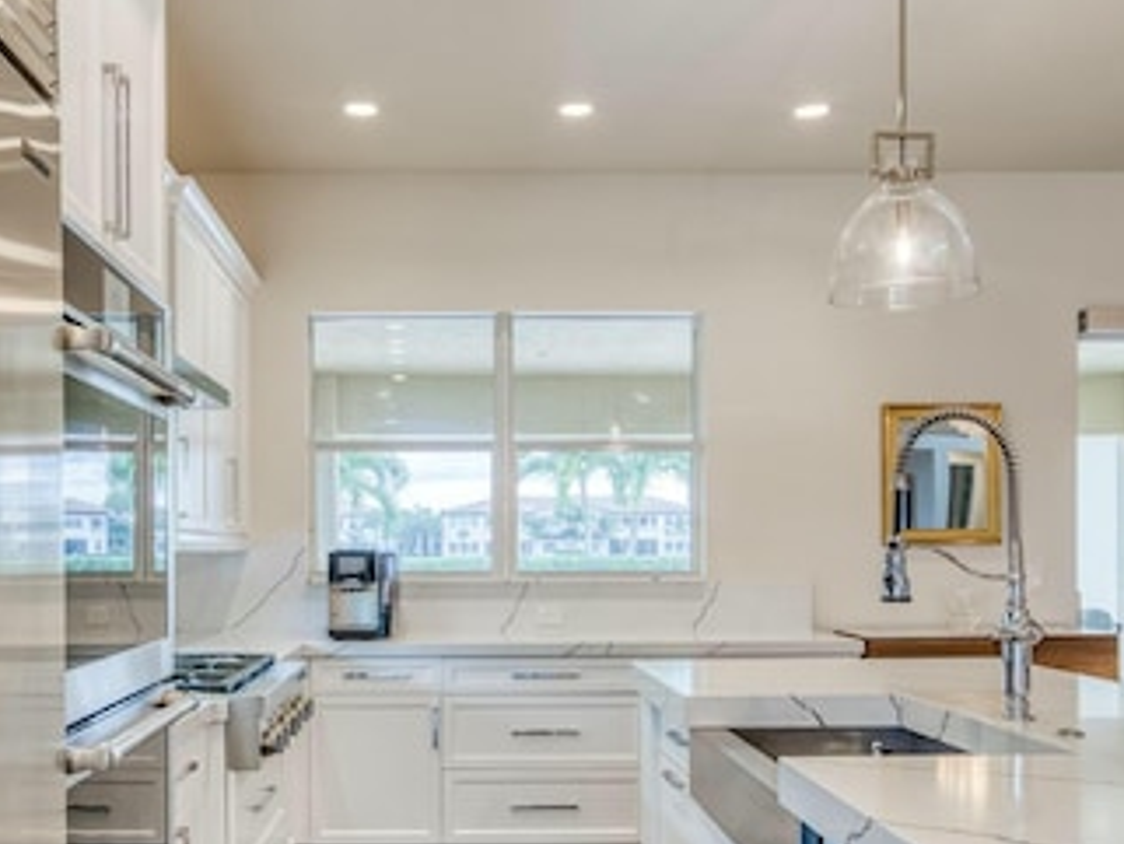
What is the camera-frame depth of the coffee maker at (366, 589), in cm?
442.6
